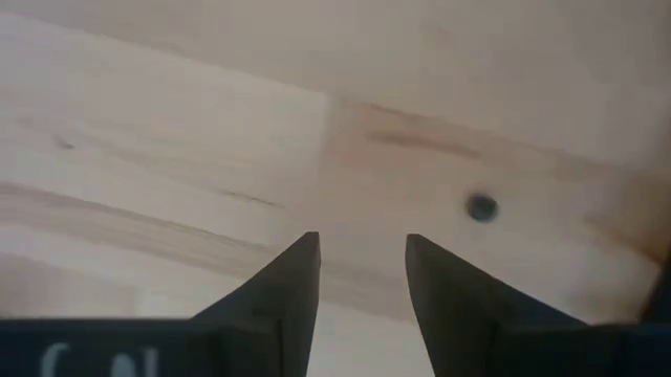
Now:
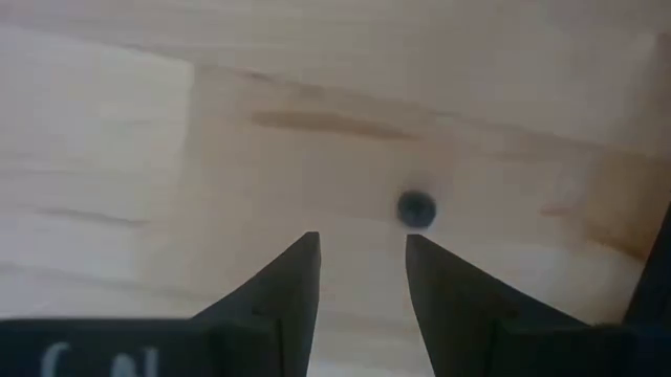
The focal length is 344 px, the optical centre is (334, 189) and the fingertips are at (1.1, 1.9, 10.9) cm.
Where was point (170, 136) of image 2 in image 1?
[306, 146]
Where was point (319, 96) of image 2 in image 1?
[417, 122]
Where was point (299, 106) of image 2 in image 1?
[402, 129]
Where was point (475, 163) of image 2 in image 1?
[529, 177]
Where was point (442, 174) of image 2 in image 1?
[503, 184]
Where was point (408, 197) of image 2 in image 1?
[475, 198]
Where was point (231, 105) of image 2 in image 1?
[353, 126]
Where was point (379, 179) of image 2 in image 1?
[454, 184]
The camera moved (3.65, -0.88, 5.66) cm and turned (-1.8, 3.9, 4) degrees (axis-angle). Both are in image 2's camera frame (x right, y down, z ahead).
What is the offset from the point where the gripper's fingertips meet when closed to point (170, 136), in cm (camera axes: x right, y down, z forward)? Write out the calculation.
Match in image 1: (306, 146)
Lens distortion: small
Corrected for the turn = (306, 146) rotated by (1.8, -3.9, -4) degrees = (279, 137)
Shift in x = 279 − 170 = 109 px
Pixels from centre = 279 − 334 = -55 px
Depth = (focal length × move right − pixels from centre × move ahead) / shift = (344 × 3.65 − (-55) × 5.66) / 109 = (1255.6 − (-311.3)) / 109 = 1566.9 / 109 = 14.4 cm
Right of the camera = (x − centre x) × depth / focal length = (170 − 334) × 14.4 / 344 = -6.9 cm
Down from the camera = (y − centre y) × depth / focal length = (136 − 189) × 14.4 / 344 = -2.2 cm
From the fingertips = (right, down, depth) − fingertips = (-6.9, -2.2, 14.4) − (1.1, 1.9, 10.9) = (-8.0, -4.1, 3.5) cm
Between the fingers? no
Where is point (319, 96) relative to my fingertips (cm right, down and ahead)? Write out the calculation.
Match in image 1: (417, 122)
Lens distortion: small
Corrected for the turn = (417, 122) rotated by (1.8, -3.9, -4) degrees = (388, 107)
Shift in x = 388 − 319 = 69 px
Pixels from centre = 388 − 334 = 54 px
Depth = (focal length × move right − pixels from centre × move ahead) / shift = (344 × 3.65 − 54 × 5.66) / 69 = (1255.6 − 305.64) / 69 = 949.96 / 69 = 13.8 cm
Right of the camera = (x − centre x) × depth / focal length = (319 − 334) × 13.8 / 344 = -0.6 cm
Down from the camera = (y − centre y) × depth / focal length = (96 − 189) × 13.8 / 344 = -3.7 cm
From the fingertips = (right, down, depth) − fingertips = (-0.6, -3.7, 13.8) − (1.1, 1.9, 10.9) = (-1.7, -5.6, 2.9) cm
Between the fingers? no
